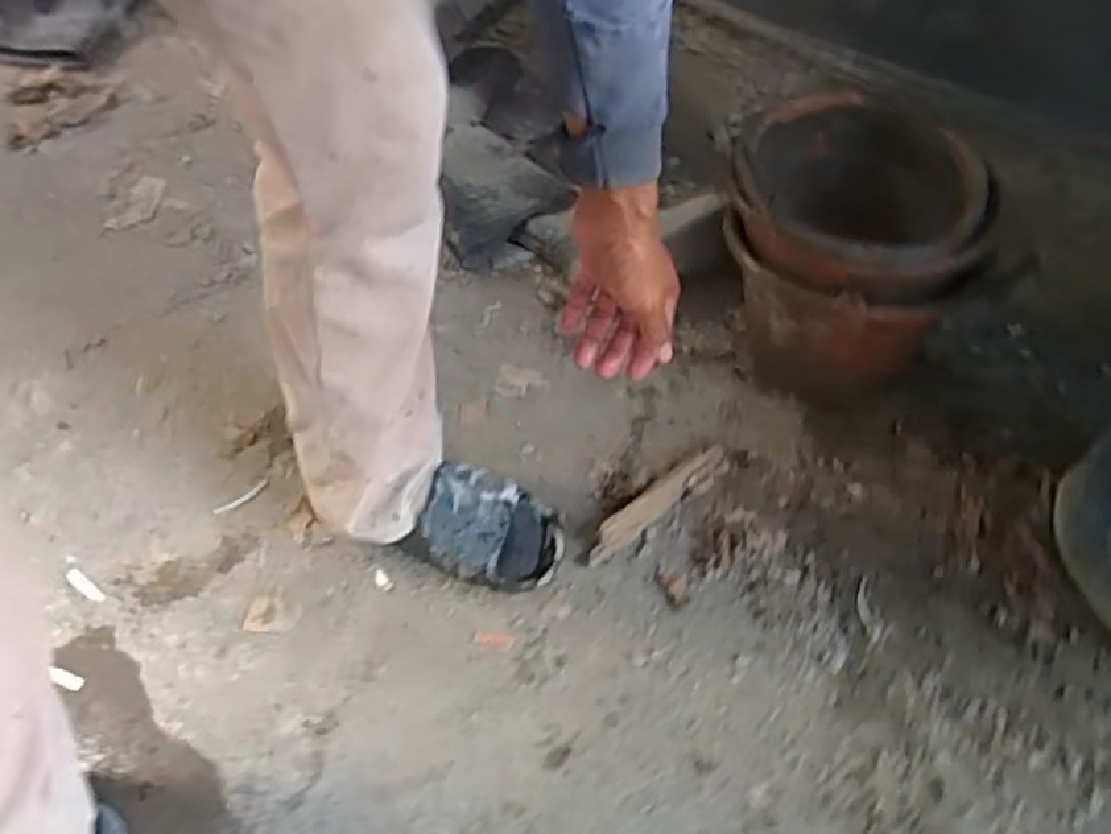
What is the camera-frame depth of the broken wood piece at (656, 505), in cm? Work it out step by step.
Edges: (588, 555), (724, 449)
Actual size across the view ~ 18.5 cm
Size in the image = sqrt((724 - 588)**2 + (555 - 449)**2) = 172 px
Focal length ~ 840 px
Depth = focal length * actual size / size in the image = 840 * 18.5 / 172 = 90.3 cm
